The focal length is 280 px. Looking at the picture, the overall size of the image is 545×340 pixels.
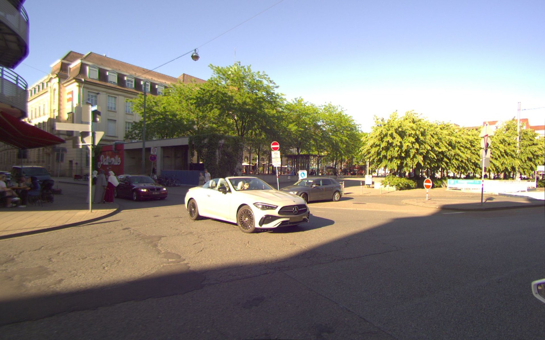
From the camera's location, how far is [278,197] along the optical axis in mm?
6983

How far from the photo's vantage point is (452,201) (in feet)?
48.8

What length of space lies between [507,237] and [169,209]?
11070mm

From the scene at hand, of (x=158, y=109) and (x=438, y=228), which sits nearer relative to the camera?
(x=438, y=228)

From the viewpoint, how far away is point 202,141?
27260mm

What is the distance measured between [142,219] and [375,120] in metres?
24.1

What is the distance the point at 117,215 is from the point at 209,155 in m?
16.2

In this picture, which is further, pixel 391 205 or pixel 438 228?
pixel 391 205

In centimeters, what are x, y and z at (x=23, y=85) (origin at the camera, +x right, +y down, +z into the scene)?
(-1124, -372, 1253)

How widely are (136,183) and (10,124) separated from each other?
586 cm

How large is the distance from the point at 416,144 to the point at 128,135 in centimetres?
4378

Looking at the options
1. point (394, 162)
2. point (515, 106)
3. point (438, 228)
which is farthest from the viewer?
point (515, 106)

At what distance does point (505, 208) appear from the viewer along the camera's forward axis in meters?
12.9

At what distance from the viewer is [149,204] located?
13.3 metres

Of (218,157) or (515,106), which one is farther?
(515,106)

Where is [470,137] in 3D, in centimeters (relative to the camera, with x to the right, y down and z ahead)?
(2379, -404, 3399)

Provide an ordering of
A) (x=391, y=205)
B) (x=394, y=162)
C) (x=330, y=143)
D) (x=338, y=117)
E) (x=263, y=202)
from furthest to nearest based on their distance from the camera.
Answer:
(x=338, y=117), (x=330, y=143), (x=394, y=162), (x=391, y=205), (x=263, y=202)

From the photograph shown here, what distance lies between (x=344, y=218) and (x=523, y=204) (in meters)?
12.1

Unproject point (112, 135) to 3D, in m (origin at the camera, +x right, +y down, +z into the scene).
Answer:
(-32.43, -6.93, 55.80)

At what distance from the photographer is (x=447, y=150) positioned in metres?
32.1

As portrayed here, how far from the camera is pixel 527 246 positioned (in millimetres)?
5783

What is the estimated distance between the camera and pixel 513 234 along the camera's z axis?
693cm

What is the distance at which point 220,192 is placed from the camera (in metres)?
7.82
